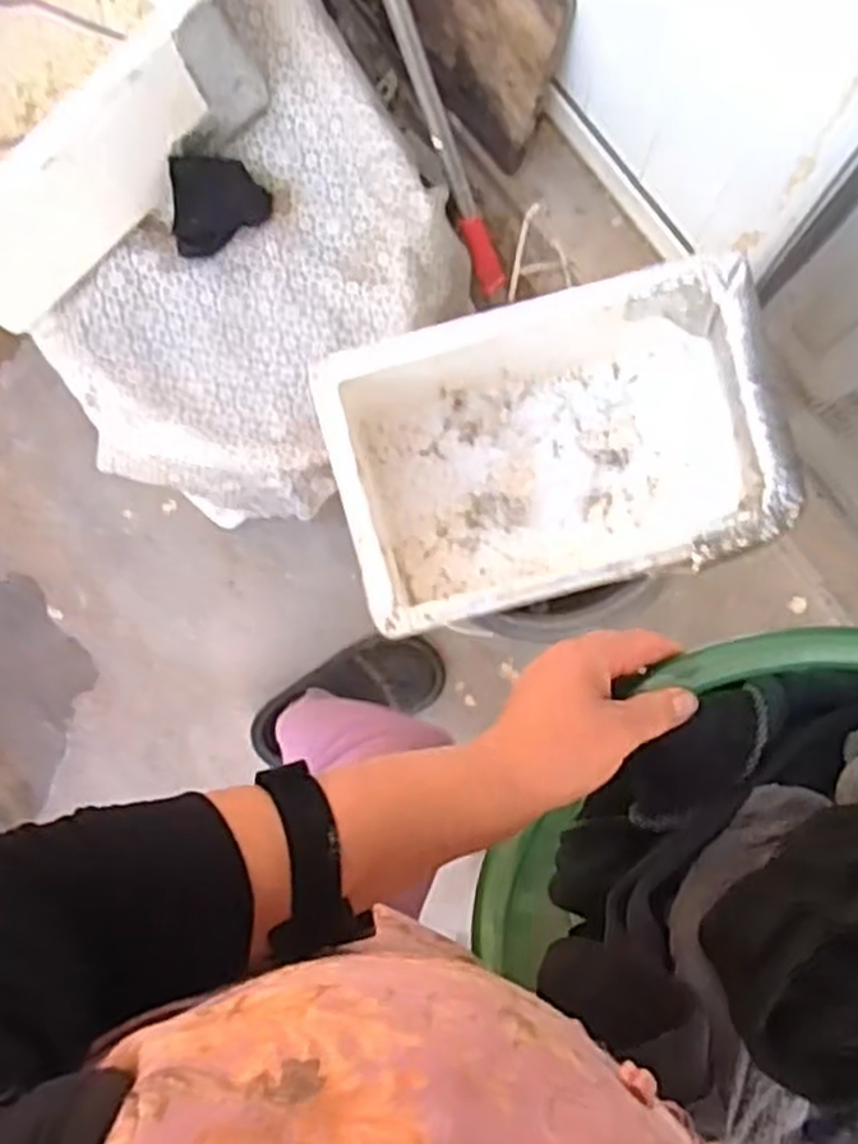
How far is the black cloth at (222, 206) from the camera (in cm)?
102.4
